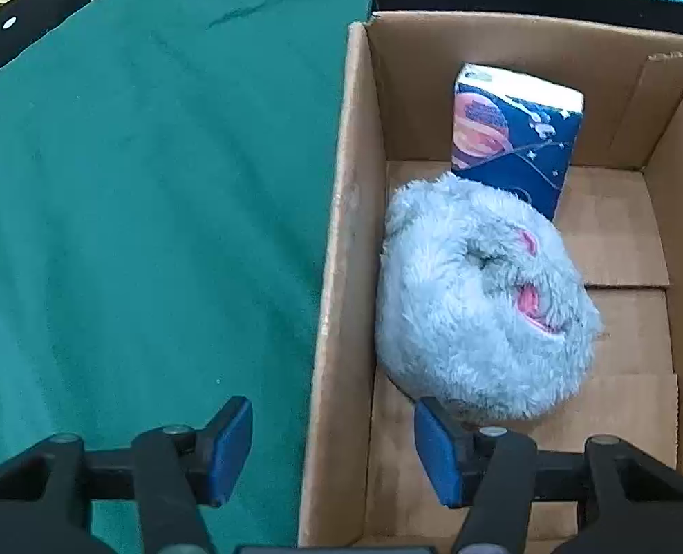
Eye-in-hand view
[request] What distance separates the tissue pack @ <513, 128> from the camera? Report lengths in metres. Just the number.
[reply] 0.191
[request] how far is it the point at <23, 1> to the green sheet @ <63, 205>
Report lengths in metres. Just the number.
[reply] 0.968
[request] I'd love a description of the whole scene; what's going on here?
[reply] An open cardboard box sits on the right, holding a fluffy pale grey item with pink patches and a dark blue pack with a pink design. Green fabric covers the surface to the left. Two black gripper fingers with blue pads reach in from the bottom edge, one over the cloth and one over the box.
[request] Distance between the point @ <340, 266> and the point at <532, 185> please
Report lengths in metres. Just the number.
[reply] 0.108
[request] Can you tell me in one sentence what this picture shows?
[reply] A two-fingered gripper is held over an open cardboard box containing a fluffy grey plush item and a small dark blue pack, with green cloth beside it.
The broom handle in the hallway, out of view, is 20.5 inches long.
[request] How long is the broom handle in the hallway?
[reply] 20.5 inches
